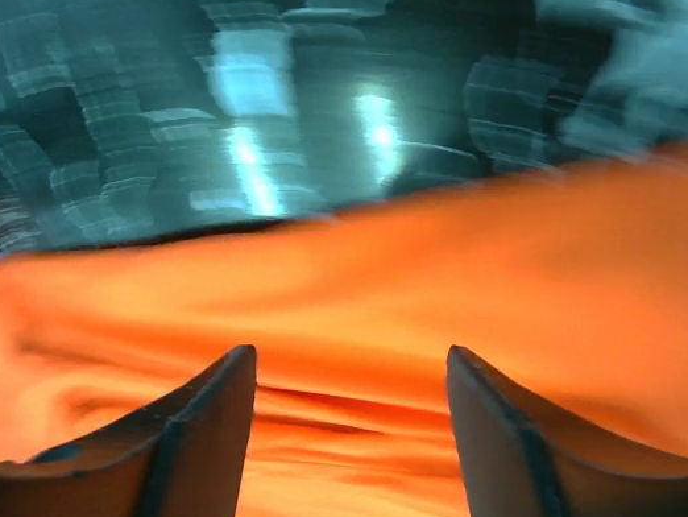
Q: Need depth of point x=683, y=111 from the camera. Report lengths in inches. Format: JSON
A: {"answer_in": 5.1}
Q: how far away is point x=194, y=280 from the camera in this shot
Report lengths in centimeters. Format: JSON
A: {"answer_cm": 22.9}
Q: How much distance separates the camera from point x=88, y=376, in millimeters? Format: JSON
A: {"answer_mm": 299}
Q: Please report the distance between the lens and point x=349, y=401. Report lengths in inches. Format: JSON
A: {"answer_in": 8.9}
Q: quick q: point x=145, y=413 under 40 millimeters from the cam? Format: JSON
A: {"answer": false}
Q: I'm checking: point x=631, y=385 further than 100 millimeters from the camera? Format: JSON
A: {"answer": true}
